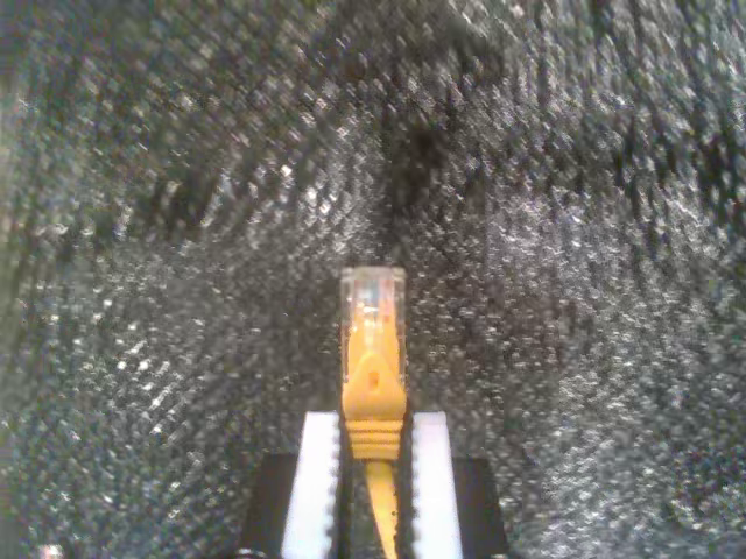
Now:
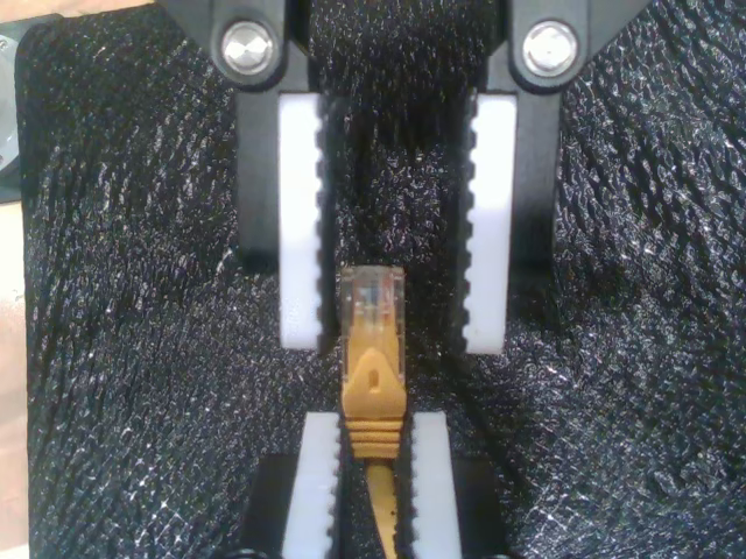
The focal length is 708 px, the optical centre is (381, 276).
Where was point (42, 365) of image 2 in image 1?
[11, 283]
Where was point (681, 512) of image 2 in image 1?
[694, 547]
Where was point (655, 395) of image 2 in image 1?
[687, 417]
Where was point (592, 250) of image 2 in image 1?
[646, 243]
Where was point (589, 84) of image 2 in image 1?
[678, 41]
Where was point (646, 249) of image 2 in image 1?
[709, 250]
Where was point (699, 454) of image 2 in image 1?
[725, 488]
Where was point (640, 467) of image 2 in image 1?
[657, 492]
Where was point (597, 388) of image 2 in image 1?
[623, 400]
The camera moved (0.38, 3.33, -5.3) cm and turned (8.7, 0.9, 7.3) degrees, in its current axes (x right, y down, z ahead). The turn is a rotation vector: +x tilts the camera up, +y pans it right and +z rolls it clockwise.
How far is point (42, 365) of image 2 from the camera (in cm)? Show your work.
Same point in image 1: (11, 283)
Lens distortion: small
Without the rotation = (11, 283) rotated by (-8.7, -0.9, -7.3) degrees = (1, 441)
Shift in y = 441 - 365 = 76 px
Pixels from centre = 441 - 276 = 165 px
Depth = (focal length × move down - pixels from centre × move ahead) / shift = (708 × 3.33 - 165 × (-5.3)) / 76 = (2357.64 - (-874.5)) / 76 = 3232.14 / 76 = 42.5 cm
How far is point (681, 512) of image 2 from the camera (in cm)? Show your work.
Same point in image 1: (694, 547)
Lens distortion: small
Without the rotation = (694, 547) rotated by (-8.7, -0.9, -7.3) degrees = (743, 630)
Shift in y = 630 - 512 = 118 px
Pixels from centre = 630 - 276 = 354 px
Depth = (focal length × move down - pixels from centre × move ahead) / shift = (708 × 3.33 - 354 × (-5.3)) / 118 = (2357.64 - (-1876.2)) / 118 = 4233.84 / 118 = 35.9 cm
